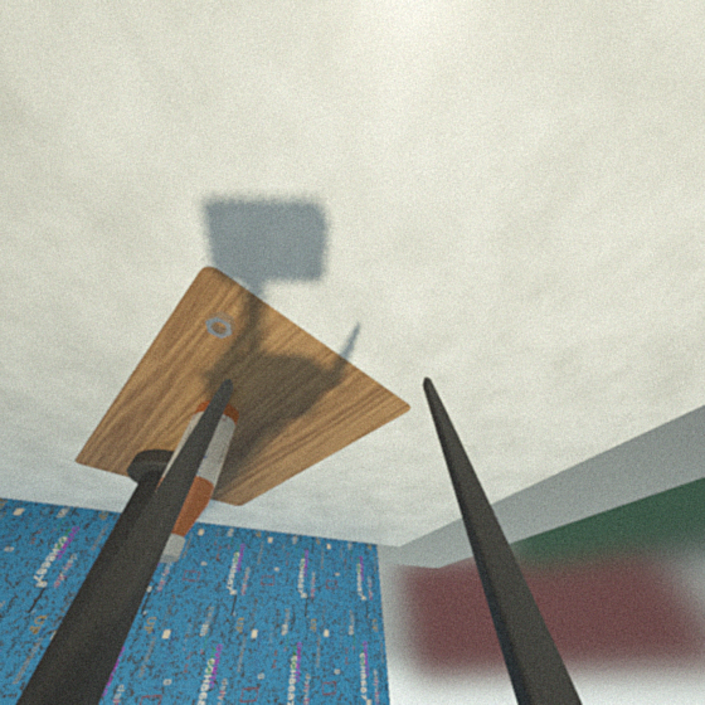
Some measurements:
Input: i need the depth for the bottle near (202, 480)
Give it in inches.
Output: Roughly 9.5 inches from the viewpoint.
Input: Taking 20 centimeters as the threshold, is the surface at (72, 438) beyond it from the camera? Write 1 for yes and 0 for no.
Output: 1
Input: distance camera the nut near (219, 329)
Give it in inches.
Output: Somewhere near 9.1 inches.
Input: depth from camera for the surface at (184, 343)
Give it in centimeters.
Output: Looks like 24.5 centimeters.
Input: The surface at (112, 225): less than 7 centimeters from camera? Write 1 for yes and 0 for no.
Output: 0
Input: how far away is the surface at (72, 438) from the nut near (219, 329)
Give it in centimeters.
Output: 29.3 centimeters
